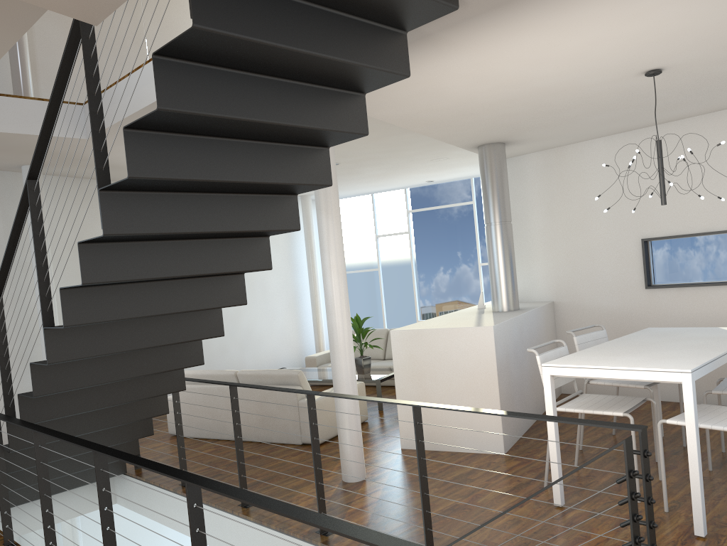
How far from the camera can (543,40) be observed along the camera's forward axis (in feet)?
8.95

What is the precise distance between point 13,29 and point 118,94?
1512 millimetres

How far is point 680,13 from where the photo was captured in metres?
2.56

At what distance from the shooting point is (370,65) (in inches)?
87.8

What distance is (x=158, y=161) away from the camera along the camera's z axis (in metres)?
2.17

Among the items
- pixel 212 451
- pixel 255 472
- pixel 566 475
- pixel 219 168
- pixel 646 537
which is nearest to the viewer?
pixel 566 475

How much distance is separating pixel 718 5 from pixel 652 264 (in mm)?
2950

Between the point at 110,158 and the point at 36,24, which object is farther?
the point at 36,24

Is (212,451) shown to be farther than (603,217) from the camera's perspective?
No

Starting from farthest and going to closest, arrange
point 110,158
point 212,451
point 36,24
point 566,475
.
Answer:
point 36,24, point 110,158, point 212,451, point 566,475

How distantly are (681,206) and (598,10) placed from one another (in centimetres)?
291

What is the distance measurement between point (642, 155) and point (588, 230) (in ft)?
2.43

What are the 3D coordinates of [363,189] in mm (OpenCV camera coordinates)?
(-5, -1385, 8727)

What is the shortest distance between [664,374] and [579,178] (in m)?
3.04

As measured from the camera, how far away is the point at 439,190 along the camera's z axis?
29.2 feet

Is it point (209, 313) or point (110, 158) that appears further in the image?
point (110, 158)

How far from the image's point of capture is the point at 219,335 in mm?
3433

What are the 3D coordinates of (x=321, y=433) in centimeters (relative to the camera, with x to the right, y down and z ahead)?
(-31, 109, 476)

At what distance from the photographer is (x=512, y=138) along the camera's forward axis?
16.1 feet

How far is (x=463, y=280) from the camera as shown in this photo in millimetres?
8827

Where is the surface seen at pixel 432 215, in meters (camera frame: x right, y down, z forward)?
(0.98, -1.05, 8.99)

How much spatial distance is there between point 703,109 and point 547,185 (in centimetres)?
143

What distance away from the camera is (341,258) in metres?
3.83
